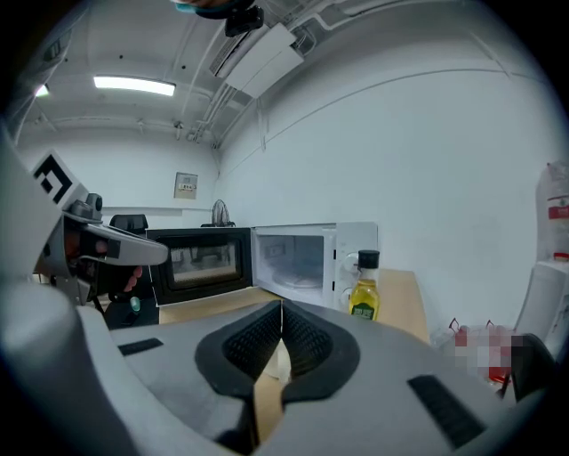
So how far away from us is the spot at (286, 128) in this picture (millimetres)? Looks like 1299mm.
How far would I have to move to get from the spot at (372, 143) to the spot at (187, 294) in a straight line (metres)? That's roughly 1.29m.
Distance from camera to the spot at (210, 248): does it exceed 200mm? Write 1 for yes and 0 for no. 1
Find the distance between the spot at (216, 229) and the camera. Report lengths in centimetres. Somewhere near 42cm.
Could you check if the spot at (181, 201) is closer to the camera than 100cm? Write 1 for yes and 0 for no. 0
